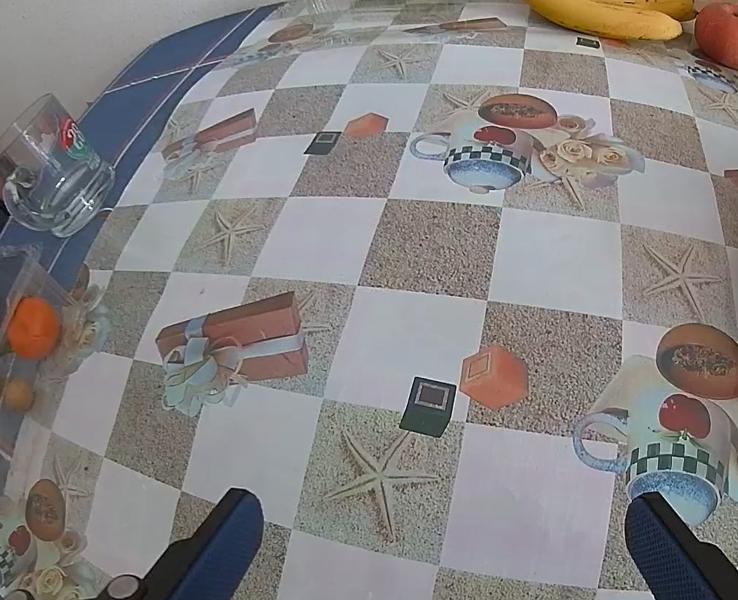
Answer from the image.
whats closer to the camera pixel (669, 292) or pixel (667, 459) pixel (667, 459)
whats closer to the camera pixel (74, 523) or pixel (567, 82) pixel (74, 523)
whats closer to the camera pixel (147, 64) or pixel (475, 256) pixel (475, 256)
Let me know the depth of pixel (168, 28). It's about 57.5 centimetres away.
